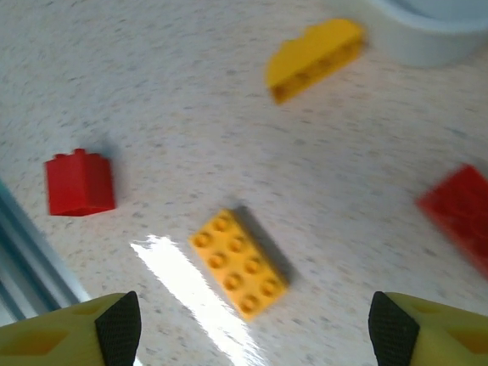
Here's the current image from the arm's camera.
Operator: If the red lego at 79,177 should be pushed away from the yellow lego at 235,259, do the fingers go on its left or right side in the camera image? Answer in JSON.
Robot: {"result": "right"}
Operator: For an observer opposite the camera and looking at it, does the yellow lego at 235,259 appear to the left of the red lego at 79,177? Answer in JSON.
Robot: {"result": "yes"}
